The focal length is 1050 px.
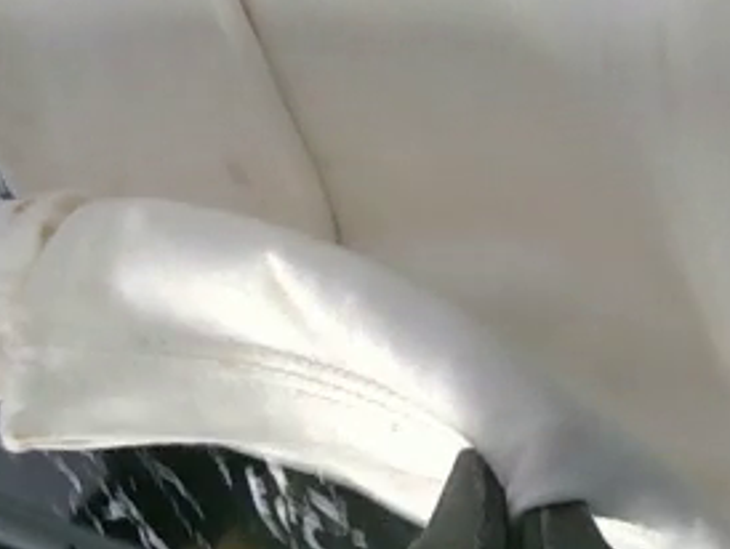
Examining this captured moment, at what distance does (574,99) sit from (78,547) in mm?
435

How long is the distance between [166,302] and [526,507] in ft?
0.291

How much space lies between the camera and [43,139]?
0.312 metres

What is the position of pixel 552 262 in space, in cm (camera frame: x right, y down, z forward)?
(4.0, -0.3, 21.9)

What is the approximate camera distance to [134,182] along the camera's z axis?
0.297 meters

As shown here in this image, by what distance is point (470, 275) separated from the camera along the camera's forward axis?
0.233 metres

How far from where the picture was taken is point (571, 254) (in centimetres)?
21.5

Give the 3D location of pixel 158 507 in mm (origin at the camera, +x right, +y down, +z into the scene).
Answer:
(-85, 98, 450)

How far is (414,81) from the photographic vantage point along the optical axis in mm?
217

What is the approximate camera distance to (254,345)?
0.181 metres

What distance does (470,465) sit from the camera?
13.4 centimetres

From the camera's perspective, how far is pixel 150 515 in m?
0.461

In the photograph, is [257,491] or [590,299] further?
[257,491]

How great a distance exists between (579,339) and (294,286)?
0.248 ft

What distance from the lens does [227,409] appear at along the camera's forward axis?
18.8cm

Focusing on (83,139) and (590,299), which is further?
(83,139)

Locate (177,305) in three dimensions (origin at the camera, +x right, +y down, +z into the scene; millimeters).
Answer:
(-31, 5, 185)

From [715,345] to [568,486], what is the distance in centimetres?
8.7

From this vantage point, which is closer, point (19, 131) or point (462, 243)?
point (462, 243)

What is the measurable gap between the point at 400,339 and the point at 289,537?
0.831 feet

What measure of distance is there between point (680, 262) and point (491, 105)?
0.049m

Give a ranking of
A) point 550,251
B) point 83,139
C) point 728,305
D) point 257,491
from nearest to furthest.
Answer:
point 728,305 → point 550,251 → point 83,139 → point 257,491

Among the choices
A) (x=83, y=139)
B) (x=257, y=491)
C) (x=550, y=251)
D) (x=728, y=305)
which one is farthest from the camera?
(x=257, y=491)
